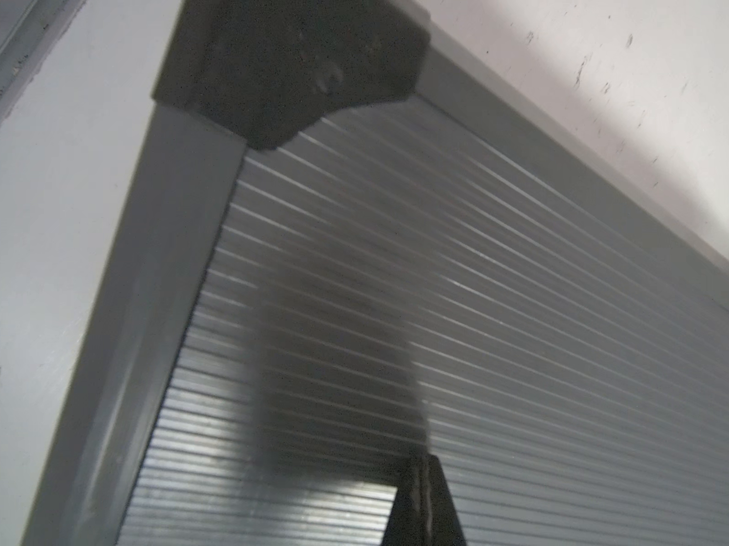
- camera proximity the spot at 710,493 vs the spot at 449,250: spot at 449,250
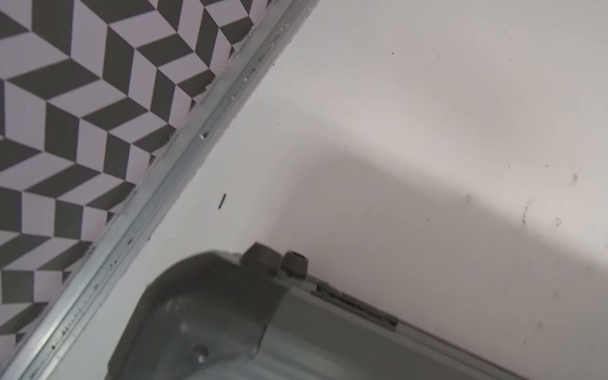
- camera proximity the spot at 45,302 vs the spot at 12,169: spot at 12,169
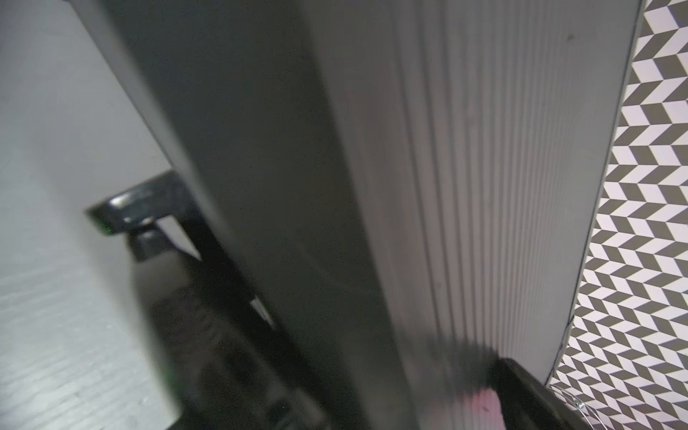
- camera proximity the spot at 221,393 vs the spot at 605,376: spot at 221,393
